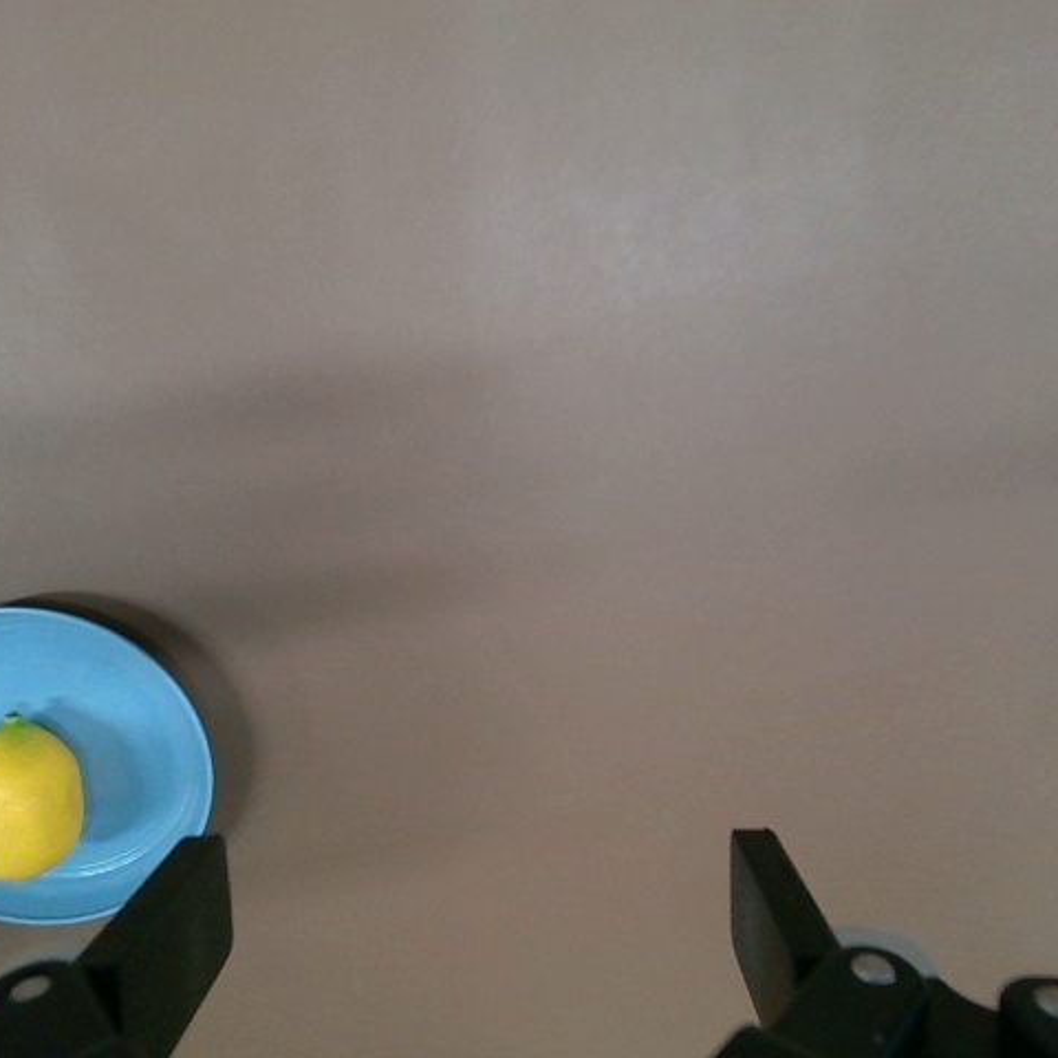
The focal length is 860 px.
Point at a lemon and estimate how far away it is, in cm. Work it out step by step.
Location: (16, 787)
Endpoints: (16, 715), (16, 880)
Size in pixels = 880 - 715 = 165 px
Physical size ≈ 8.8 cm
Depth = focal length * physical size / size in pixels = 860 * 8.8 / 165 = 45.9 cm
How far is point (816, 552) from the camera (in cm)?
50.6
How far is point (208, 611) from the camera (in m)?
0.488
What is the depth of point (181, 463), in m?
0.467
